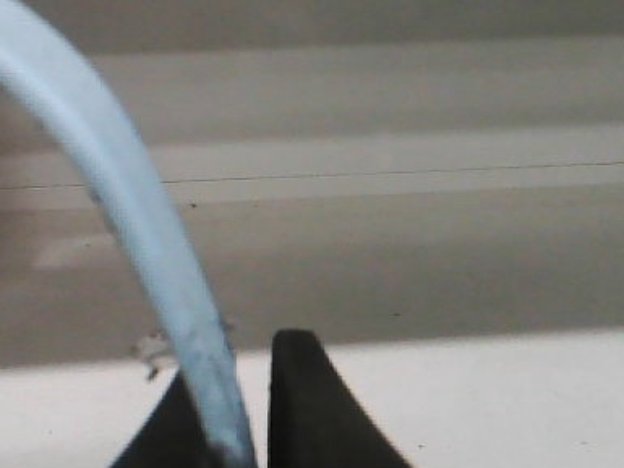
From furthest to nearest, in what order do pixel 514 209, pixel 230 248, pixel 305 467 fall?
pixel 514 209 > pixel 230 248 > pixel 305 467

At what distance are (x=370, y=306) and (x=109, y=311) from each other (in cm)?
16.4

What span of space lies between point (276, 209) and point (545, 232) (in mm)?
200

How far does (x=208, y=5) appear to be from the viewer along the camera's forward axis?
574 mm

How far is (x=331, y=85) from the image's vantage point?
0.617m

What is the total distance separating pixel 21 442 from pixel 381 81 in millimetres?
376

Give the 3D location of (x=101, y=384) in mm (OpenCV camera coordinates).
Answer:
(-115, 82, 433)

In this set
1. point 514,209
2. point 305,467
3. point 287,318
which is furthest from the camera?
point 514,209

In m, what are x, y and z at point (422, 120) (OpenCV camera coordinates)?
(0.088, -0.092, 0.643)

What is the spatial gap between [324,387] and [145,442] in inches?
0.94

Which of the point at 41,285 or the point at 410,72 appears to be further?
the point at 410,72

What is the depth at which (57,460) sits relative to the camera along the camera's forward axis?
382mm

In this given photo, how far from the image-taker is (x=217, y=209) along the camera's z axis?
61.4cm

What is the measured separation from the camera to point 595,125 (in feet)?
2.190

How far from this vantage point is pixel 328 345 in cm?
47.0

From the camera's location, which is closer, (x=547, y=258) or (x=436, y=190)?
(x=547, y=258)

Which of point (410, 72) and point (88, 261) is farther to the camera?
point (410, 72)

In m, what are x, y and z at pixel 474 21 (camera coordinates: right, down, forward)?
(0.123, -0.162, 0.609)

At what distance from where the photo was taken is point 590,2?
615 mm

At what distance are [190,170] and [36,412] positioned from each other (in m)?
0.273

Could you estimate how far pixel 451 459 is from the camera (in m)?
0.394

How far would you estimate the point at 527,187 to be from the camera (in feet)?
2.205

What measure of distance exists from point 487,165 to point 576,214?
8.1 cm
